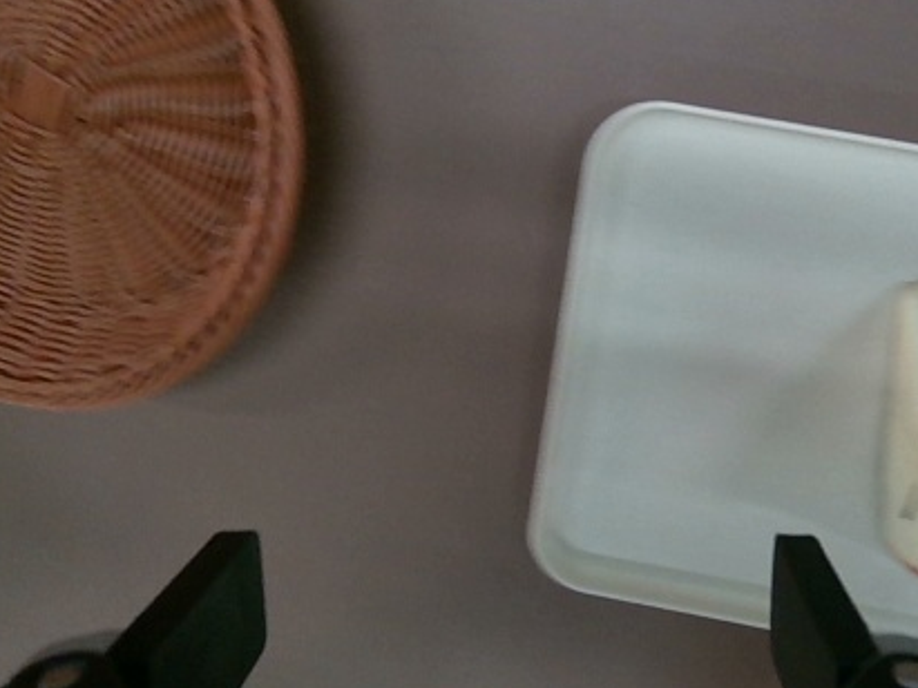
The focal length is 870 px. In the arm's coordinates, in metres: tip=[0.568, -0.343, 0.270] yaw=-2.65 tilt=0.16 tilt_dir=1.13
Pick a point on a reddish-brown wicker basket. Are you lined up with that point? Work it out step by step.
Reddish-brown wicker basket: pixel (83, 99)
Spot straight below the gripper: (630, 234)
Offset right in the picture ≈ -0.265 m
Offset up in the picture ≈ 0.065 m
Picture right, in the arm's axes = (cos(yaw), sin(yaw)) = (cos(-2.65), sin(-2.65)) = (-0.882, -0.472)
Picture up, in the arm's axes = (-sin(yaw), cos(yaw)) = (0.472, -0.882)
Move = offset right × picture right + offset up × picture up = -0.265 × (-0.882, -0.472) + 0.065 × (0.472, -0.882) = (0.264, 0.068) m
Goal = tip + move = (0.568, -0.343) + (0.264, 0.068) = (0.832, -0.275) m
Distance to move = √(0.264² + 0.068²) = 0.273 m
Lined up (within 0.02 m)? 0.273 ≥ 0.02, so no
